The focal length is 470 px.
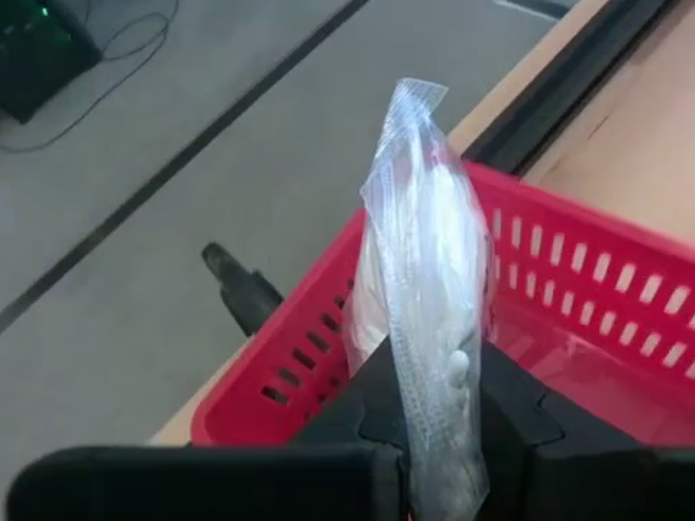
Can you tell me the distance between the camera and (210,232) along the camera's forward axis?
1.502 m

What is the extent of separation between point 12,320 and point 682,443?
1896mm

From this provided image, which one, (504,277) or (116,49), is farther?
(116,49)

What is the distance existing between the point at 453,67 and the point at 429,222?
1570mm

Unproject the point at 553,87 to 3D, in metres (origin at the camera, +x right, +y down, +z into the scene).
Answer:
(0.094, -0.079, 0.205)

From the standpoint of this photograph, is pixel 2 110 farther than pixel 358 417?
Yes

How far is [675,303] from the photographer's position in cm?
12.4

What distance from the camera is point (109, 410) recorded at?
51.68 inches

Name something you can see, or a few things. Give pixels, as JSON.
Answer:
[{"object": "clear packet", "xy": [437, 391]}]

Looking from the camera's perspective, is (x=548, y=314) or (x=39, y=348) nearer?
(x=548, y=314)

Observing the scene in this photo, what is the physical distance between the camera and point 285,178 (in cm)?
150.4

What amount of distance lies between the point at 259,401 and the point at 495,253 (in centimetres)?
9.1

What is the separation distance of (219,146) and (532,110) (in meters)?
1.612

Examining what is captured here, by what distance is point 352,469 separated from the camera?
34 mm

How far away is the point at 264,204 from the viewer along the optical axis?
148.0 centimetres

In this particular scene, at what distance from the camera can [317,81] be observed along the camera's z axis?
1686mm

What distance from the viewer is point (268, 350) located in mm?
139

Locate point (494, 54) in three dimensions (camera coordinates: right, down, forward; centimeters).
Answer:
(47.1, -66.0, 145.8)
